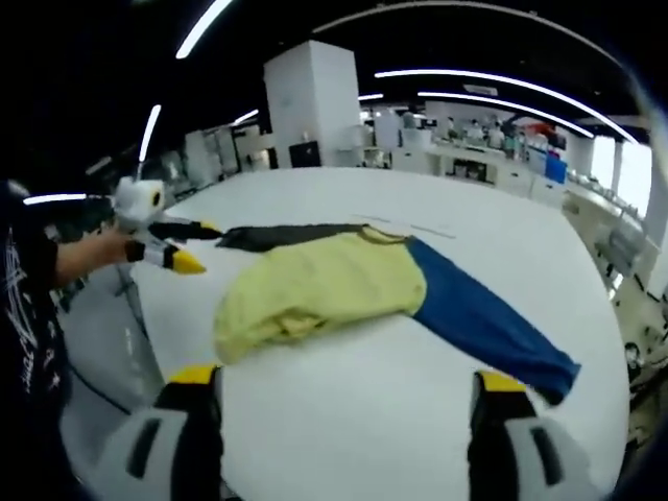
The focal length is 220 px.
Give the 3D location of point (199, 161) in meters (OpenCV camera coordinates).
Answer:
(-3.456, -2.589, 4.045)

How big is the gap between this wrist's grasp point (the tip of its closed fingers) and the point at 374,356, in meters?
0.12

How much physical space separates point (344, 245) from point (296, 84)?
3.19 meters

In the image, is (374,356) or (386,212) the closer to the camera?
(374,356)

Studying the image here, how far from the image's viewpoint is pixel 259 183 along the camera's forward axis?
3.761ft

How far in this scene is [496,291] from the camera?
0.30 meters

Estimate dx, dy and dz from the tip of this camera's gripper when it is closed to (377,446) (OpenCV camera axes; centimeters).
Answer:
(2.1, 11.1, 2.7)

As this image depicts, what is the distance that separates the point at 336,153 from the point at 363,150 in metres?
0.38

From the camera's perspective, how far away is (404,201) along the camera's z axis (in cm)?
64.7

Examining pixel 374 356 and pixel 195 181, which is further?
pixel 195 181

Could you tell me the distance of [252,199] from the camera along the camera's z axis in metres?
0.88

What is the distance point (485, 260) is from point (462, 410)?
31.1 cm

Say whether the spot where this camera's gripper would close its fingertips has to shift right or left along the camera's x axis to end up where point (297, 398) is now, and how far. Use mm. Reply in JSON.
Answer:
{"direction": "left", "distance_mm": 60}

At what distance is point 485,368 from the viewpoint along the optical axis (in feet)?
0.66

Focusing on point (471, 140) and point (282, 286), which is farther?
point (471, 140)

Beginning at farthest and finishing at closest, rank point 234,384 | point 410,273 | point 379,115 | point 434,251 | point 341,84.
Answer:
point 341,84 > point 379,115 > point 434,251 > point 410,273 > point 234,384

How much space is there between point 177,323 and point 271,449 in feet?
0.96

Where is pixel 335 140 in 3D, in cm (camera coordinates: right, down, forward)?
(-9.9, -179.0, 271.7)

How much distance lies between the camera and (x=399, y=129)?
2053 millimetres

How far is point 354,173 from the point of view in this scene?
1.02 metres

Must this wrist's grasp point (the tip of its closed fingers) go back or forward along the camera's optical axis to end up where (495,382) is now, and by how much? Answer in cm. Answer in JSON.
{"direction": "back", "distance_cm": 5.1}

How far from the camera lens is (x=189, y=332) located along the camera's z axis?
295mm

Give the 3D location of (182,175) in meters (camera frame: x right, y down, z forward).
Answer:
(-3.800, -2.186, 3.850)

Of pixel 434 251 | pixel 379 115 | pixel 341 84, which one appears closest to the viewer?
pixel 434 251

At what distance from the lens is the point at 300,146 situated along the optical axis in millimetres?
2450

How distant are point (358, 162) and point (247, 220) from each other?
8.522ft

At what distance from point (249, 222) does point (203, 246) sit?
0.17m
